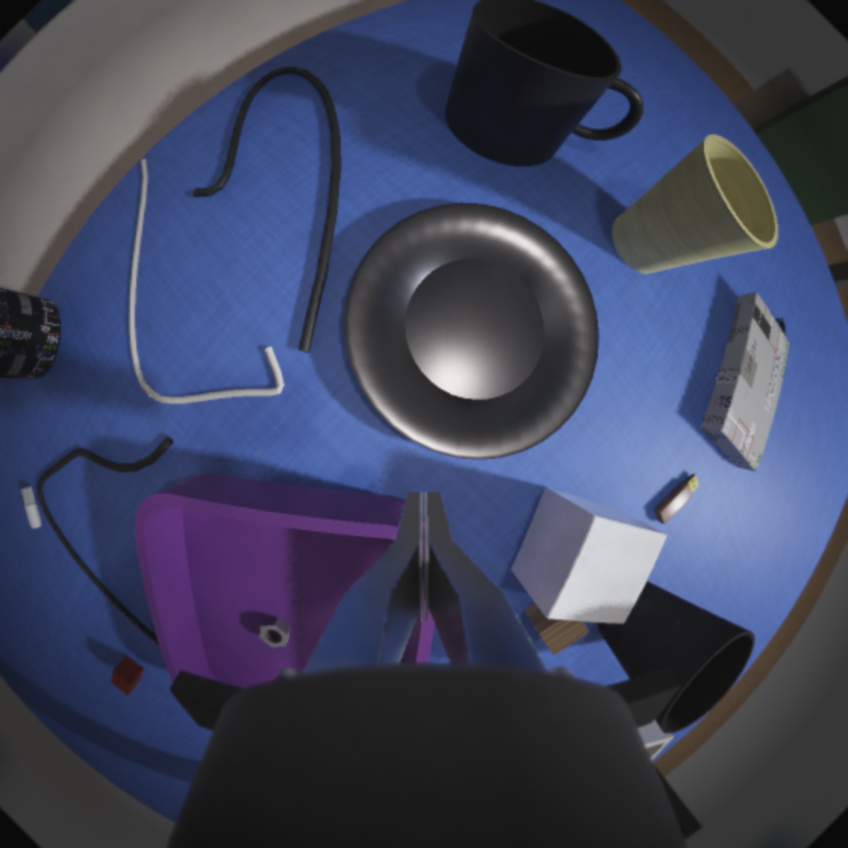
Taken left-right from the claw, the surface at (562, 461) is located 9 cm to the right.
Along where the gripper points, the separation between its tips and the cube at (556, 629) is 5 cm.
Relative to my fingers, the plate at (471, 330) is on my right.
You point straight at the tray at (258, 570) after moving 11 cm to the left and 8 cm down.
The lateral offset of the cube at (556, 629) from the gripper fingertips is 9 cm to the right.
